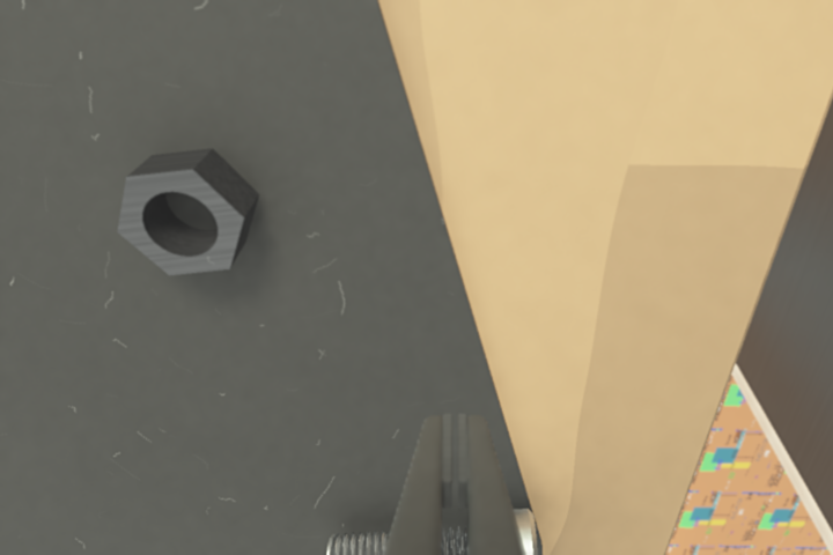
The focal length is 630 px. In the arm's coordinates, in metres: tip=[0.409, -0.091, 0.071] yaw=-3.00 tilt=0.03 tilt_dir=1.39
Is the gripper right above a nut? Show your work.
Nut: pixel (172, 232)
Spot straight below the gripper: (457, 256)
Error right in the image ≈ -0.069 m
Error up in the image ≈ 0.011 m
Image right, in the arm's axes = (cos(yaw), sin(yaw)) = (cos(-3.00), sin(-3.00)) = (-0.990, -0.141)
Image up, in the arm's axes = (-sin(yaw), cos(yaw)) = (0.141, -0.990)
Move = error right * image right + error up * image up = -0.069 * (-0.990, -0.141) + 0.011 * (0.141, -0.990) = (0.070, -0.001) m
Target = tip + move = (0.409, -0.091) + (0.070, -0.001) = (0.479, -0.092) m
Distance to move = sqrt(0.070^2 + (-0.001)^2) = 0.070 m
Lined up (within 0.02 m)? 0.070 >= 0.02, so no
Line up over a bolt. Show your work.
Bolt: pixel (448, 547)
Spot straight below the gripper: (457, 256)
Error right in the image ≈ -0.003 m
Error up in the image ≈ -0.103 m
Image right, in the arm's axes = (cos(yaw), sin(yaw)) = (cos(-3.00), sin(-3.00)) = (-0.990, -0.141)
Image up, in the arm's axes = (-sin(yaw), cos(yaw)) = (0.141, -0.990)
Move = error right * image right + error up * image up = -0.003 * (-0.990, -0.141) + (-0.103) * (0.141, -0.990) = (-0.012, 0.102) m
Target = tip + move = (0.409, -0.091) + (-0.012, 0.102) = (0.397, 0.011) m
Distance to move = sqrt((-0.012)^2 + 0.102^2) = 0.103 m
Lined up before moving (within 0.02 m)? 0.103 >= 0.02, so no
